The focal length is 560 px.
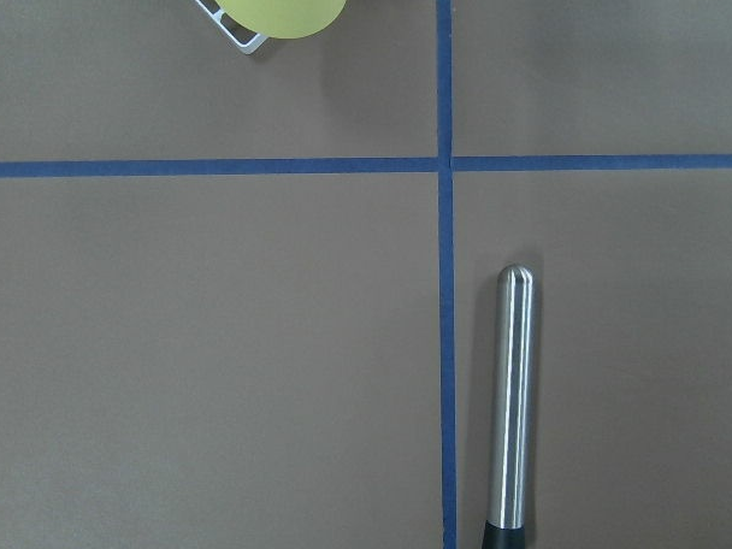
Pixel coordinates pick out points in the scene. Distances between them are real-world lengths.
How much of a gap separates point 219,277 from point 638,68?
12.29 inches

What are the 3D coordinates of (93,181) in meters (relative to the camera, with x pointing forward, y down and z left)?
(0.360, -0.060, 0.175)

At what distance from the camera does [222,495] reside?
37.7 cm

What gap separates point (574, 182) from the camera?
37.6 cm

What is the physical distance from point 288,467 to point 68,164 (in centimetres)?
24.4

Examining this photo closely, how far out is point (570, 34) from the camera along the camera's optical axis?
36.9 cm

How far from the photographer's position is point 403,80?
1.201 feet

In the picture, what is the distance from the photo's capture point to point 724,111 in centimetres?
37.7

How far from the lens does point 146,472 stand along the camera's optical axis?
0.373m

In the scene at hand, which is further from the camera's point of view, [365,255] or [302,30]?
[365,255]

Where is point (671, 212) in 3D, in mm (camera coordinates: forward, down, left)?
(380, -42, -208)

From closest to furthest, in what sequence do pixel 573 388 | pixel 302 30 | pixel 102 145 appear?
pixel 302 30
pixel 102 145
pixel 573 388

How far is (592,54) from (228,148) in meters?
0.249

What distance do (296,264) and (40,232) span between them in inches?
6.48

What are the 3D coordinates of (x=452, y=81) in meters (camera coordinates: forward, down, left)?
(0.368, -0.127, -0.057)

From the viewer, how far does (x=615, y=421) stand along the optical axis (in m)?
0.386

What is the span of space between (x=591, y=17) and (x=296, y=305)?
0.897ft

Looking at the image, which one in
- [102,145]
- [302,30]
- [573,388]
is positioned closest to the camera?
[302,30]

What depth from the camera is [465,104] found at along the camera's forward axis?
36.9 centimetres

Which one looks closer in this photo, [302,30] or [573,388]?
[302,30]

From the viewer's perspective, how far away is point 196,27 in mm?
358

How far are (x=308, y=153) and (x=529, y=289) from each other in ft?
0.557

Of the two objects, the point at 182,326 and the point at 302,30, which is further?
the point at 182,326
